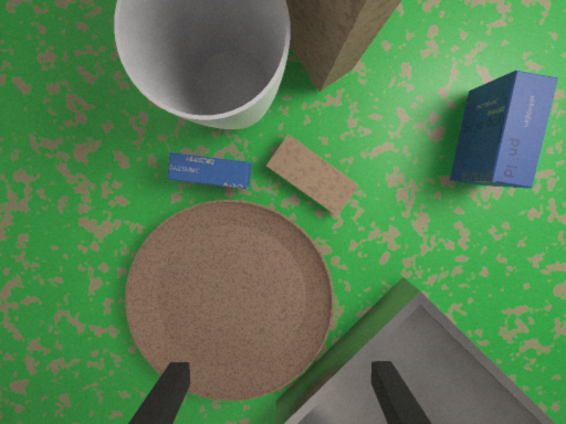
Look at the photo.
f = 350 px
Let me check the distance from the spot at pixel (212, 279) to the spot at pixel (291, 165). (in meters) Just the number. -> 0.102
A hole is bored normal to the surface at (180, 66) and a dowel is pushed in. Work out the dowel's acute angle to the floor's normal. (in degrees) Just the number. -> 84
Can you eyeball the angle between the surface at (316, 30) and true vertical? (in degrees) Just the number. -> 0
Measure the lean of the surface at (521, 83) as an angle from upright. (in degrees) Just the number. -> 89
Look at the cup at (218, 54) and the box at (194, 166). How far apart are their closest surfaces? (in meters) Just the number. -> 0.019
